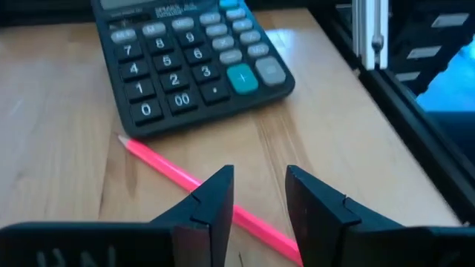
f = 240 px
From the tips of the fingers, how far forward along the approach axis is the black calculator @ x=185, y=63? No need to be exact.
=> About 0.08 metres
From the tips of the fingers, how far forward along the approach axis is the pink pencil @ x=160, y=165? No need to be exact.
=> About 0.03 metres
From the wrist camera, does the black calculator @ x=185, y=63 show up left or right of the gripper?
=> Left
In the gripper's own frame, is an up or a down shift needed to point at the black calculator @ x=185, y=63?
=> Up
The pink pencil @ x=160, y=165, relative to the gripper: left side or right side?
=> Left
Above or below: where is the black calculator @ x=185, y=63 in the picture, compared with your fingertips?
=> Above
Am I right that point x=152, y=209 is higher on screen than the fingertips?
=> No
